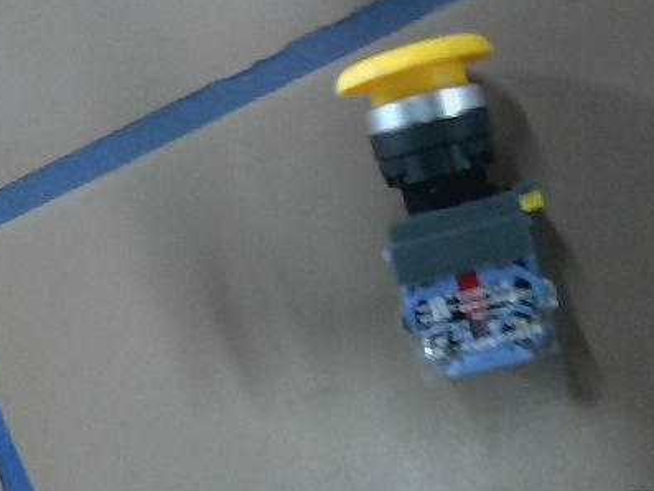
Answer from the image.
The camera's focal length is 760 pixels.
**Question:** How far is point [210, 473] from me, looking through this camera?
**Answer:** That's 22.2 cm.

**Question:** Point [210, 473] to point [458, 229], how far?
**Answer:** About 10.4 cm apart.

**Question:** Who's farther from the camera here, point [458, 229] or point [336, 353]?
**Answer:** Point [336, 353] is the farther one.

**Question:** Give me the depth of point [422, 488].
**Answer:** 21.1 cm.

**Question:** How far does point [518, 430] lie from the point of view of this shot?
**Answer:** It's 20.6 cm away.

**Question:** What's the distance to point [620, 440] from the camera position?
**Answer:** That's 20.1 cm.

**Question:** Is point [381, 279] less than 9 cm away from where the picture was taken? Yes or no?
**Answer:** no

